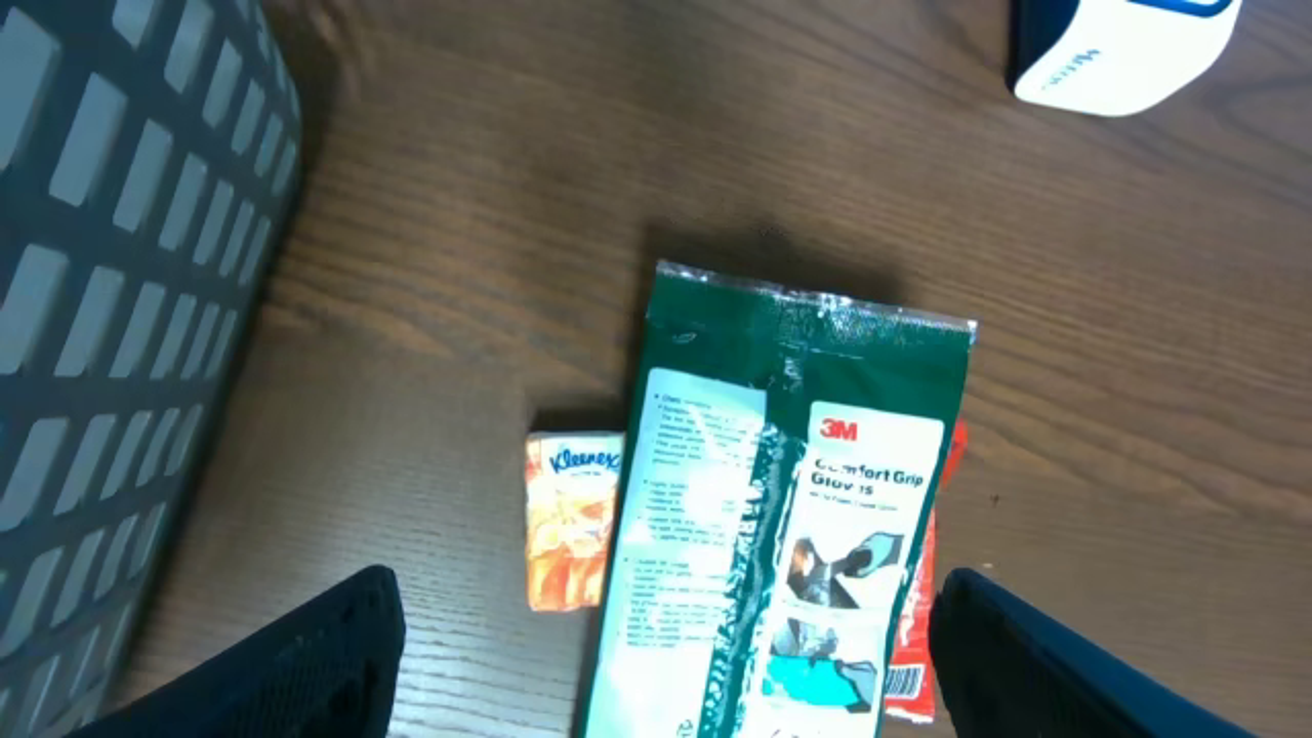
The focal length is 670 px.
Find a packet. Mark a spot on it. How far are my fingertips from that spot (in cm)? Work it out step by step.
Where the fingertips would meet: pixel (654, 605), depth ≈ 9.5 cm
Packet: pixel (800, 390), depth ≈ 28.2 cm
Forward = object depth - fingertip depth = 28.2 - 9.5 = 18.7 cm
Right of the fingertips ≈ 6.0 cm
Down from the fingertips ≈ -2.5 cm
Total distance = √(forward² + right² + down²) = √(18.7² + 6.0² + (-2.5)²) = 19.8 cm
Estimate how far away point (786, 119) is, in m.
0.345
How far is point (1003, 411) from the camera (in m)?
0.360
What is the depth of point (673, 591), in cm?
28.1
